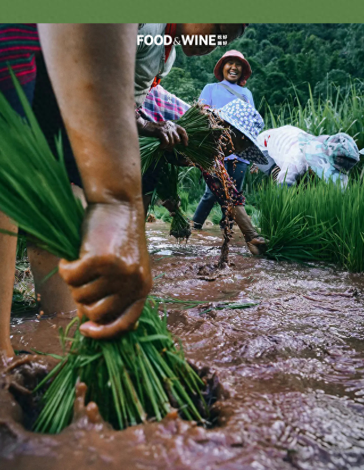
**Question:** Test: the smiling woman width greater than 0.59 feet?
**Answer:** yes

**Question:** How wide should I open the fingers to get around the pink bucket hat? (in feet) Digits only.
**Answer:** 0.9

**Question:** Roughly how far is the pink bucket hat located at <235, 55> from the smiling woman located at <219, 98> in the actual scene? (in feet) Digits only.
**Answer:** 1.4

**Question:** What is the longest dimension of the smiling woman? (in feet) Digits only.
**Answer:** 5.2

**Question:** What depth would a depth sensor at the camera report for the pink bucket hat? (in feet) Digits only.
**Answer:** 16.0

